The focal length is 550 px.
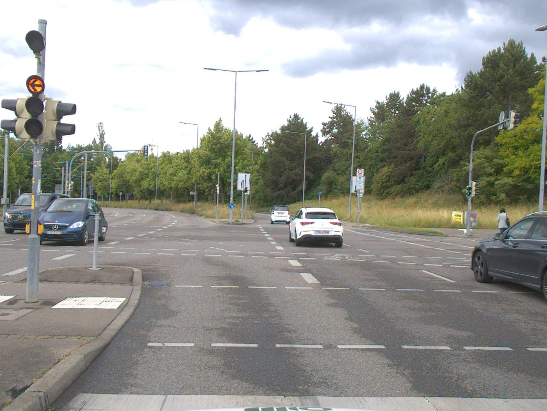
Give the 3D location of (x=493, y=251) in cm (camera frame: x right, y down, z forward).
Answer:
(436, 86, 1109)

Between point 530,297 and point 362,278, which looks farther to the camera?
point 362,278

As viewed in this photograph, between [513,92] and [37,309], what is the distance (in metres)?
53.4

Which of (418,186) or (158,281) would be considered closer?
(158,281)

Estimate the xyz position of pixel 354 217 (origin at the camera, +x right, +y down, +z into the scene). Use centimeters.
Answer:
(793, 111, 5407)

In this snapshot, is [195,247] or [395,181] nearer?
[195,247]

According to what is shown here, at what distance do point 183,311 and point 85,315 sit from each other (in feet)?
4.34

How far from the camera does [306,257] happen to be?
53.7 ft

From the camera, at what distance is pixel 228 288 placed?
9975mm

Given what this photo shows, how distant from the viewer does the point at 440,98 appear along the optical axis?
68867mm

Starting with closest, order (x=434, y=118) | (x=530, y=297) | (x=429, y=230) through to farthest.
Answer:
(x=530, y=297) → (x=429, y=230) → (x=434, y=118)

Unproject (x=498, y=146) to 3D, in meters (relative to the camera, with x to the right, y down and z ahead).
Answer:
(20.46, -5.09, 50.79)

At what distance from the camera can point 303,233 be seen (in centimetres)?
2018

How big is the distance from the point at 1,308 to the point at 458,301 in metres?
6.93

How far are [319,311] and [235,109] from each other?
35785mm

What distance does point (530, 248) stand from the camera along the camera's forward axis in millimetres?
9725

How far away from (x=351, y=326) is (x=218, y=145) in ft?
185

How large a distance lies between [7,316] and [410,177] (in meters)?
65.1

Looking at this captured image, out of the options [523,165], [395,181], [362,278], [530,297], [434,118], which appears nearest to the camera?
[530,297]

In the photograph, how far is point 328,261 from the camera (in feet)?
49.5

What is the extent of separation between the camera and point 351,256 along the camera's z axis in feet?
55.3

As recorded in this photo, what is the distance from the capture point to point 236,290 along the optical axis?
9.76m

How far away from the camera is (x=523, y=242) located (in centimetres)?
1012
